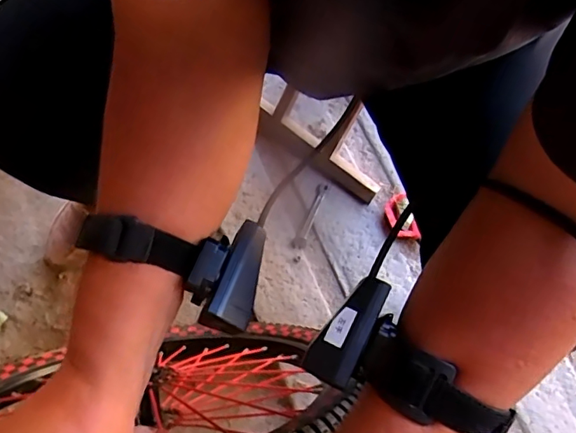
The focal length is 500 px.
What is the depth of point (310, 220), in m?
0.868
